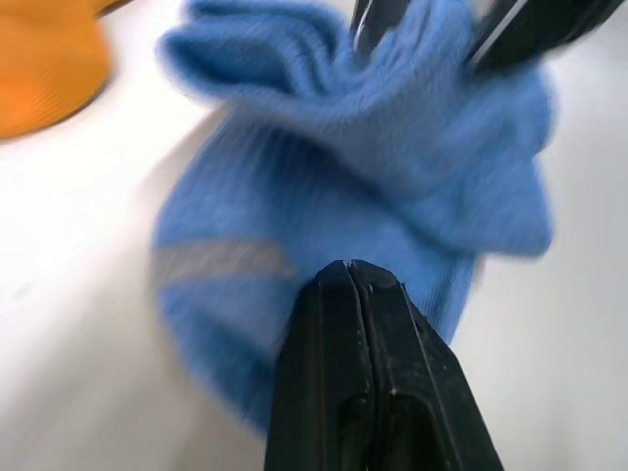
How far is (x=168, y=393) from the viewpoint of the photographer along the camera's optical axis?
0.09 metres

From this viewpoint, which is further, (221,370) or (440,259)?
(440,259)

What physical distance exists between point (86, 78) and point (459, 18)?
4.64 inches

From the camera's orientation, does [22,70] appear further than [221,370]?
Yes

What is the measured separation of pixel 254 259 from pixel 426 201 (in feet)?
0.17

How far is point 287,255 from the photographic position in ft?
0.30

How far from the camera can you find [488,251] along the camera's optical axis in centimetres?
10.8

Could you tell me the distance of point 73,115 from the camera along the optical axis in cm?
12.7

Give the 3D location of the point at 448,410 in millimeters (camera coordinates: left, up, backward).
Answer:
(-20, -25, -56)

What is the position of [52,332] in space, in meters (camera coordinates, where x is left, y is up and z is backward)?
(0.063, -0.023, -0.092)

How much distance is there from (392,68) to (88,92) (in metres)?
0.10

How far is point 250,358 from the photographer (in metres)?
0.08

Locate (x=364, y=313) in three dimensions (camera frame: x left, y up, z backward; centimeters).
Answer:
(-0.9, -1.4, -6.8)

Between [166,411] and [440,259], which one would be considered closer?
[166,411]

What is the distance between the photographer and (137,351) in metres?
0.09

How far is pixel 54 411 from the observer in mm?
85

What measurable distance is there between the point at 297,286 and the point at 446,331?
0.05 meters

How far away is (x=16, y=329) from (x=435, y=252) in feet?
0.36

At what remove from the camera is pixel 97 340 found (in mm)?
92

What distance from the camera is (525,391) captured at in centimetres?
10.3

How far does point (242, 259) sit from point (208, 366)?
2.4 centimetres
